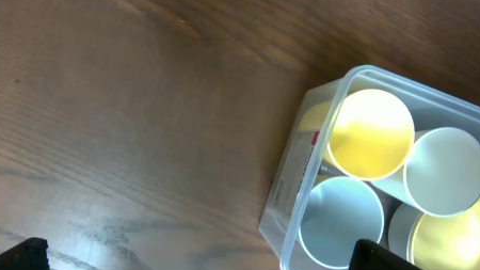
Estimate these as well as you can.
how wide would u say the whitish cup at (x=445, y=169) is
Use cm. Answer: 8.1 centimetres.
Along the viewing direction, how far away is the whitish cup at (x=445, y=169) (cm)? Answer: 29.6 centimetres.
